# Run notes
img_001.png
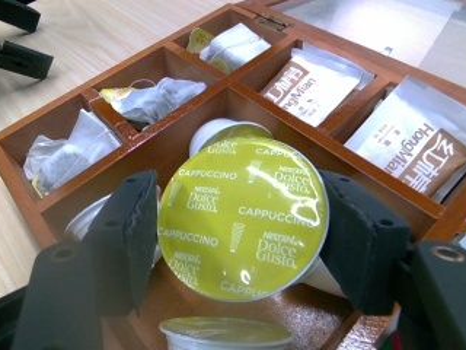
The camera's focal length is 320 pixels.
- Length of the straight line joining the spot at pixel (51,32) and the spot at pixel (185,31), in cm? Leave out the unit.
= 20.5
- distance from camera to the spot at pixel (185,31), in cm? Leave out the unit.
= 22.6
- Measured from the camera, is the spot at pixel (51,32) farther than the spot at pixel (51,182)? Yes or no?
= Yes.
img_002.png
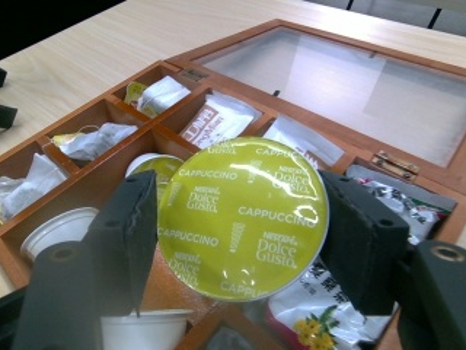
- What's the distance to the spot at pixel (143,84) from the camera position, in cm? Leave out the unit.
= 28.8
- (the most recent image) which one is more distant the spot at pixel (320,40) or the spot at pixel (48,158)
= spot at pixel (320,40)
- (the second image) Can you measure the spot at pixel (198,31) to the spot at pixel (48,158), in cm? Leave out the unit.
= 30.4
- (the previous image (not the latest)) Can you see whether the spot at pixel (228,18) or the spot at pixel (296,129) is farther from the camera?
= spot at pixel (228,18)
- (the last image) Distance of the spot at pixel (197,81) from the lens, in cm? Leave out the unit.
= 27.3
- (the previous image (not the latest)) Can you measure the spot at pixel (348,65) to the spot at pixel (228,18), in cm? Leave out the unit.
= 10.2
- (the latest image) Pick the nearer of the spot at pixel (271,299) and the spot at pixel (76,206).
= spot at pixel (271,299)
